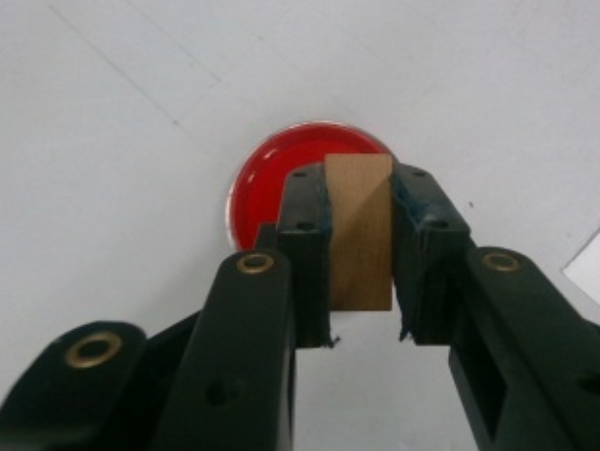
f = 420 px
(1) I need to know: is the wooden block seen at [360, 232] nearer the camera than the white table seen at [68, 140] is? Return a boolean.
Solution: true
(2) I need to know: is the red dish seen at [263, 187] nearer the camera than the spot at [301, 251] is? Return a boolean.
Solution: false
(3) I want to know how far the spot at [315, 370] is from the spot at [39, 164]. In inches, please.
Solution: 6.7 inches
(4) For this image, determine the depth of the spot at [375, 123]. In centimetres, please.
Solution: 19.8 centimetres
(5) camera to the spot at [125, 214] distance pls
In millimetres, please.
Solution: 210 millimetres
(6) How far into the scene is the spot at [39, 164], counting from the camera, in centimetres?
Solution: 22.3 centimetres
